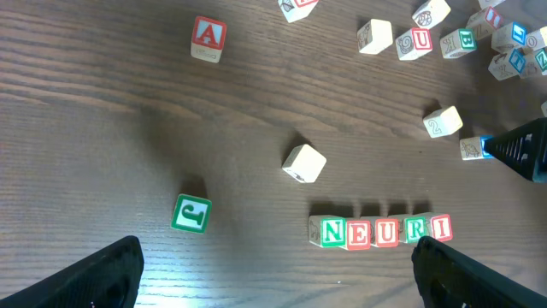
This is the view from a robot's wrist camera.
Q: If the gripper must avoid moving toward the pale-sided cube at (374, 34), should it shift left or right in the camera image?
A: left
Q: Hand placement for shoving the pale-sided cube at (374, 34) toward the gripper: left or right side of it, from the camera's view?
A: right
